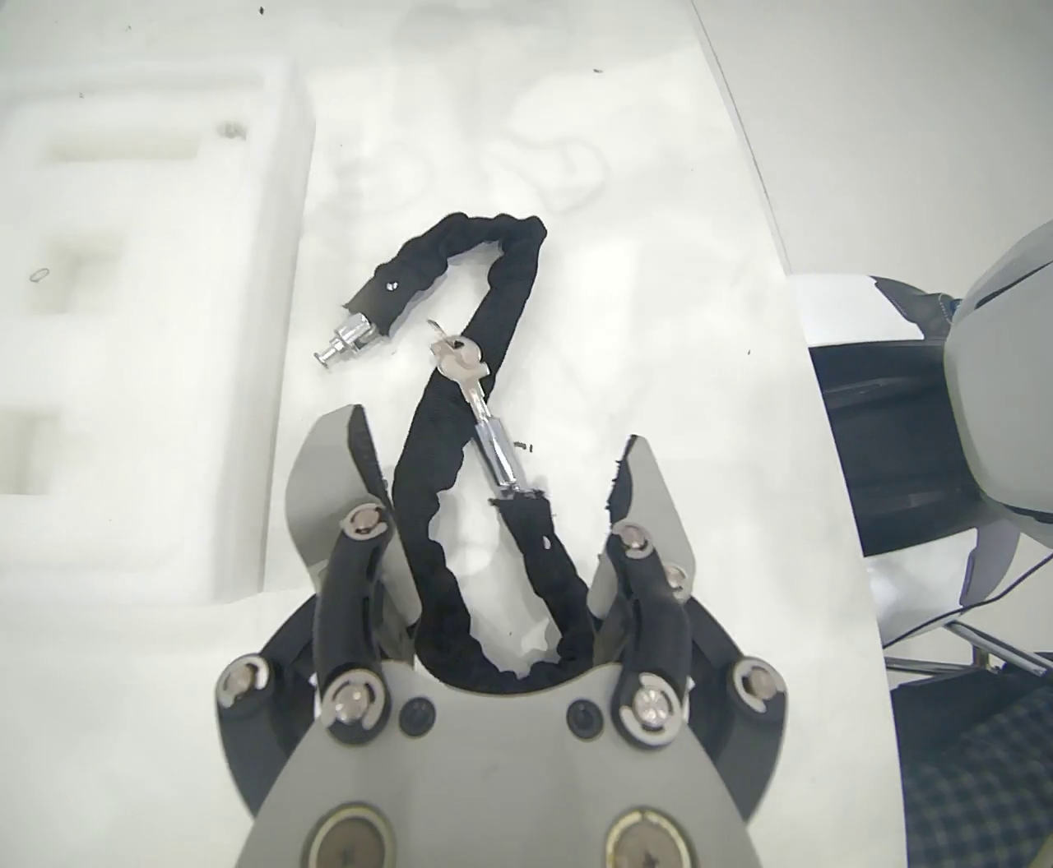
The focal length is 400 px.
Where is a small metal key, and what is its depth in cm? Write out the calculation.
Pixel: (458, 357)
Opposite edges: (448, 335), (516, 491)
Size in pixels = √((516 - 448)² + (491 - 335)²) = 170 px
Real size ≈ 9.2 cm
Depth = focal length · real size / size in pixels = 400 · 9.2 / 170 = 21.6 cm
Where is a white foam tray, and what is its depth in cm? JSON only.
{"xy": [151, 191], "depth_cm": 19.9}
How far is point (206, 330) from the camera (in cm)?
18.4
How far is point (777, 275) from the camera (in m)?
0.274
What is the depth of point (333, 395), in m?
0.218
